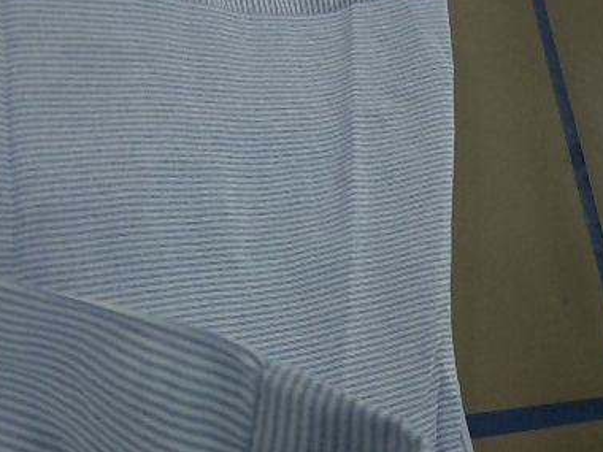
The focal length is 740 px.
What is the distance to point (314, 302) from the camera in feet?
0.91

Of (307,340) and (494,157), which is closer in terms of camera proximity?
(307,340)

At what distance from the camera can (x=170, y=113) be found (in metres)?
0.28

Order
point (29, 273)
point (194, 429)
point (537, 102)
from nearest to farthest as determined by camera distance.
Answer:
point (194, 429), point (29, 273), point (537, 102)

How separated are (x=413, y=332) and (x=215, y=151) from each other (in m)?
0.10

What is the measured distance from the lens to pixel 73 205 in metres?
0.25

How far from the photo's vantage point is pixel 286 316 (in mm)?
271

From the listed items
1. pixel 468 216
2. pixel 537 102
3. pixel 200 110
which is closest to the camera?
pixel 200 110

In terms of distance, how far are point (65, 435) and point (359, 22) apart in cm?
20.9

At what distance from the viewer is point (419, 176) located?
30.5 cm

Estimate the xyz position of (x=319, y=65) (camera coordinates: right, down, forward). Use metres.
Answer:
(0.008, -0.069, 0.316)

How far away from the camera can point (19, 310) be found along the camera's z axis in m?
0.21

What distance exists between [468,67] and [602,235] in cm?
11.1

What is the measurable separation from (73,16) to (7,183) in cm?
6.9

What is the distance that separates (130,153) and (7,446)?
0.10 meters

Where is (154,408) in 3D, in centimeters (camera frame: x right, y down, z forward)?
(-3.7, 4.6, 19.0)

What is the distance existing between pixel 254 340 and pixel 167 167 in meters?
0.07

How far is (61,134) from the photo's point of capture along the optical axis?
25.8cm

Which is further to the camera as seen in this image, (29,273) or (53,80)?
(53,80)

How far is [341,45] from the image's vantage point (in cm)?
32.2

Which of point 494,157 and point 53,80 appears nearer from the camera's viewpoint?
point 53,80

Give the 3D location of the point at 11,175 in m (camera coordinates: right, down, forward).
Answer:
(-0.095, -0.017, 0.248)

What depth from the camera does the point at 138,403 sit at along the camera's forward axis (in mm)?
192
